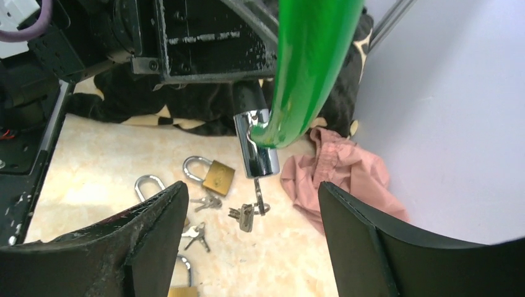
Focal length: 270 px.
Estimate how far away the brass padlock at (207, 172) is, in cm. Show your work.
Real size ~ 10.3 cm
Opposite edges: (184, 161), (231, 184)
Apparent size = sqrt((231 - 184)**2 + (184 - 161)**2) = 52 px
Distance = focal length * real size / apparent size = 270 * 10.3 / 52 = 53.5 cm
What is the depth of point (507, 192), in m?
0.487
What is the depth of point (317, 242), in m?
0.558
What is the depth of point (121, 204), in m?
0.433
